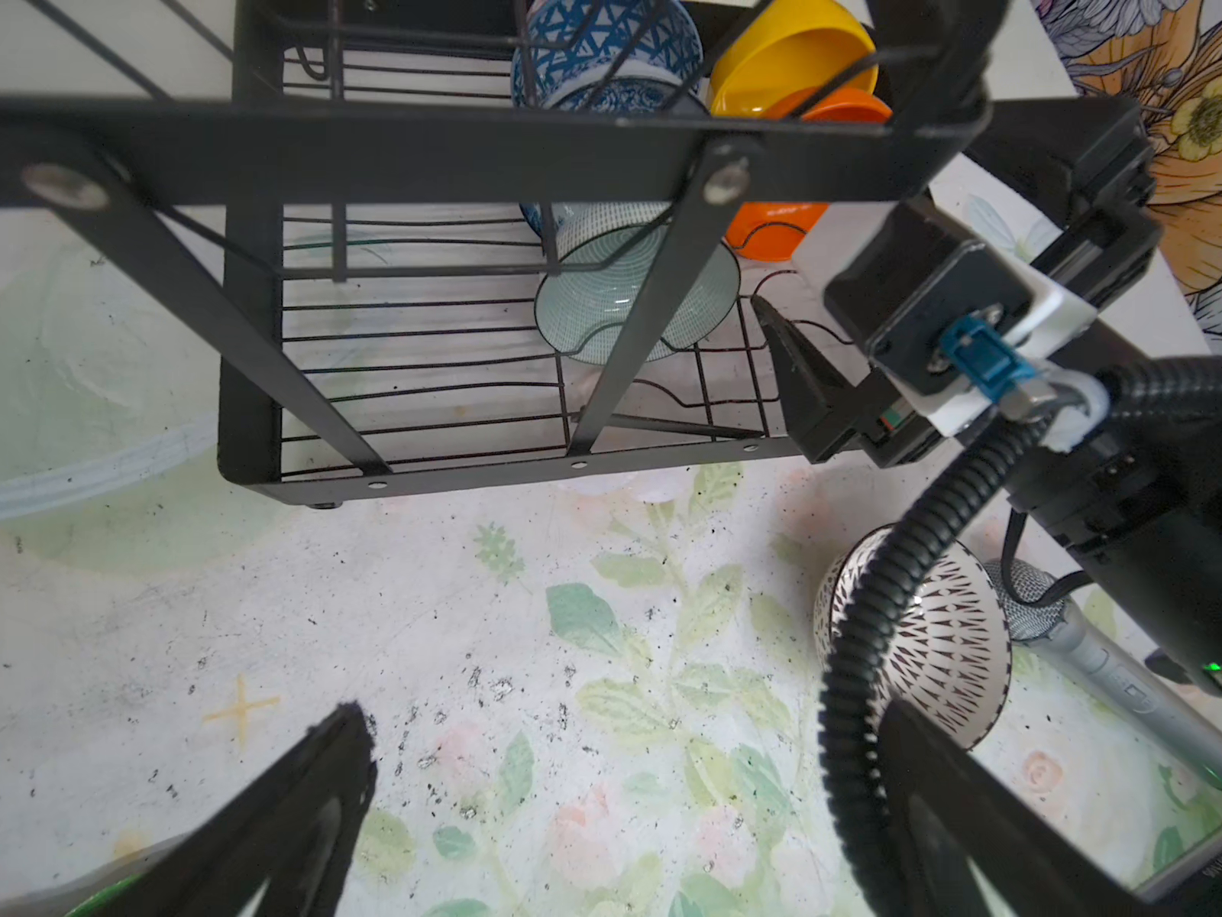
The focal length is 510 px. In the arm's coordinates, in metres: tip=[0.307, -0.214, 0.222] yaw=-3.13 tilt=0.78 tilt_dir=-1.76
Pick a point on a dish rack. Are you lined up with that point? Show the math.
Dish rack: pixel (366, 157)
Going straight down, the gripper lands at: (548, 654)
Error right in the picture ≈ -0.045 m
Error up in the picture ≈ 0.083 m
Picture right, in the arm's axes = (cos(yaw), sin(yaw)) = (cos(-3.13), sin(-3.13)) = (-1.000, -0.012)
Picture up, in the arm's axes = (-sin(yaw), cos(yaw)) = (0.012, -1.000)
Move = error right × picture right + error up × picture up = -0.045 × (-1.000, -0.012) + 0.083 × (0.012, -1.000) = (0.046, -0.082) m
Target = tip + move = (0.307, -0.214) + (0.046, -0.082) = (0.353, -0.296) m
Length of the move = √(0.046² + (-0.082)²) = 0.094 m
Lined up (within 0.02 m)? 0.094 ≥ 0.02, so no
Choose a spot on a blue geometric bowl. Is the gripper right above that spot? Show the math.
Blue geometric bowl: pixel (671, 52)
Going straight down, the gripper lands at: (548, 654)
Error right in the picture ≈ 0.048 m
Error up in the picture ≈ 0.285 m
Picture right, in the arm's axes = (cos(yaw), sin(yaw)) = (cos(-3.13), sin(-3.13)) = (-1.000, -0.012)
Picture up, in the arm's axes = (-sin(yaw), cos(yaw)) = (0.012, -1.000)
Move = error right × picture right + error up × picture up = 0.048 × (-1.000, -0.012) + 0.285 × (0.012, -1.000) = (-0.045, -0.286) m
Target = tip + move = (0.307, -0.214) + (-0.045, -0.286) = (0.262, -0.500) m
Length of the move = √((-0.045)² + (-0.286)²) = 0.290 m
Lined up (within 0.02 m)? 0.290 ≥ 0.02, so no
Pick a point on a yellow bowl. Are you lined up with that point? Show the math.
Yellow bowl: pixel (804, 40)
Going straight down, the gripper lands at: (548, 654)
Error right in the picture ≈ 0.139 m
Error up in the picture ≈ 0.332 m
Picture right, in the arm's axes = (cos(yaw), sin(yaw)) = (cos(-3.13), sin(-3.13)) = (-1.000, -0.012)
Picture up, in the arm's axes = (-sin(yaw), cos(yaw)) = (0.012, -1.000)
Move = error right × picture right + error up × picture up = 0.139 × (-1.000, -0.012) + 0.332 × (0.012, -1.000) = (-0.135, -0.334) m
Target = tip + move = (0.307, -0.214) + (-0.135, -0.334) = (0.172, -0.548) m
Length of the move = √((-0.135)² + (-0.334)²) = 0.360 m
Lined up (within 0.02 m)? 0.360 ≥ 0.02, so no
